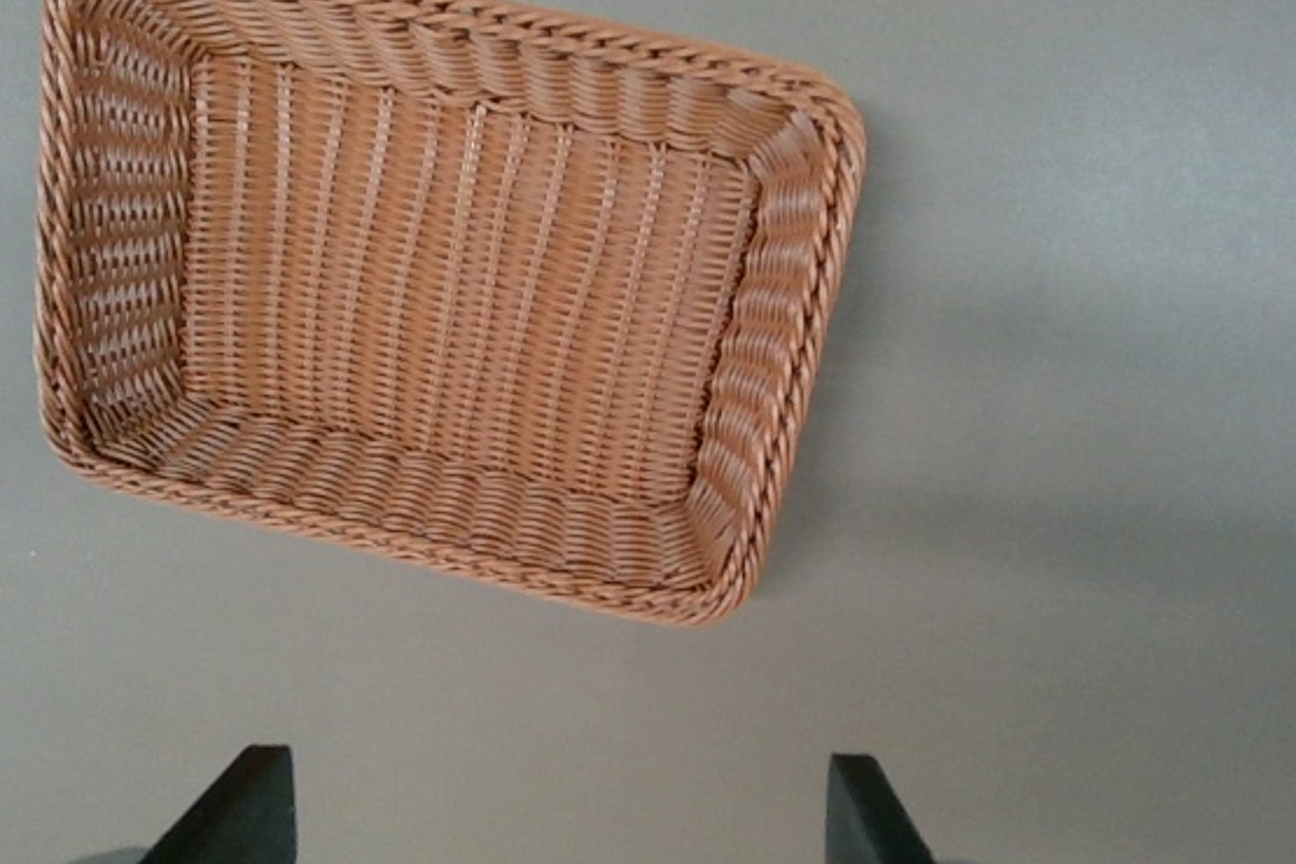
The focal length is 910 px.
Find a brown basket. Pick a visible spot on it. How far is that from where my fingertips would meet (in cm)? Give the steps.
Where the fingertips would meet: pixel (562, 802), depth ≈ 16.4 cm
Brown basket: pixel (790, 335), depth ≈ 37.9 cm
Forward = object depth - fingertip depth = 37.9 - 16.4 = 21.5 cm
Right of the fingertips ≈ 8.2 cm
Down from the fingertips ≈ -11.5 cm
Total distance = sqrt(forward^2 + right^2 + down^2) = sqrt(21.5^2 + 8.2^2 + (-11.5)^2) = 25.7 cm
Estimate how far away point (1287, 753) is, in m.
0.48
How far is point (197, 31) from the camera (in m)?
0.41
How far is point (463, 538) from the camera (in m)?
0.43
